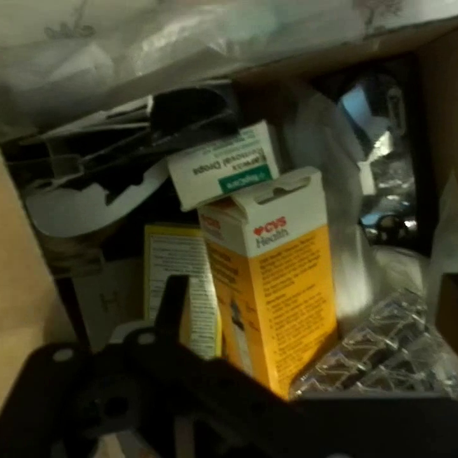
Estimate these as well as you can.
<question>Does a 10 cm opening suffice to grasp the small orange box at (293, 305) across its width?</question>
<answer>Yes</answer>
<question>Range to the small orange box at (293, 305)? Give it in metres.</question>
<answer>0.220 m</answer>
